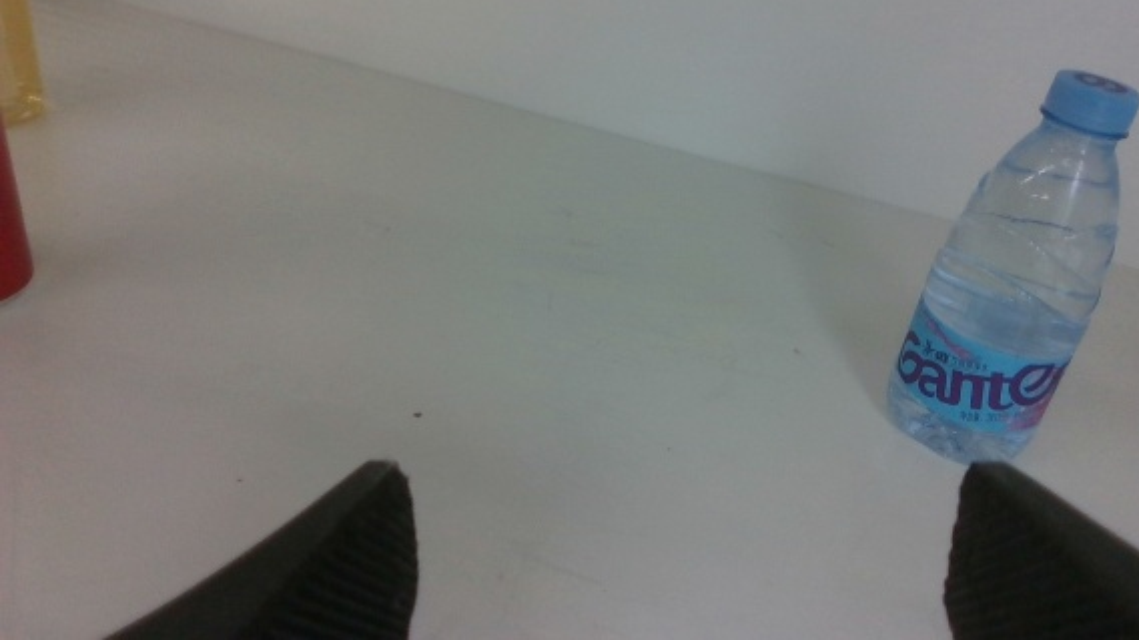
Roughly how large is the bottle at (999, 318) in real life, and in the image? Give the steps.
Actual size ≈ 16.4 cm
Edges: (943, 453), (1100, 77)
Size in the image = √((1100 − 943)² + (453 − 77)²) = 407 px
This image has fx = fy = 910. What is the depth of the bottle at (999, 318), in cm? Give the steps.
Depth = focal length × actual size / size in the image = 910 × 16.4 / 407 = 36.7 cm
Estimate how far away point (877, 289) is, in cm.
52.2
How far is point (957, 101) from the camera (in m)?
0.585
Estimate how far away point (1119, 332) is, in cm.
52.7
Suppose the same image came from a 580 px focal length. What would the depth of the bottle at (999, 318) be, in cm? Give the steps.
Depth = focal length × actual size / size in the image = 580 × 16.4 / 407 = 23.4 cm
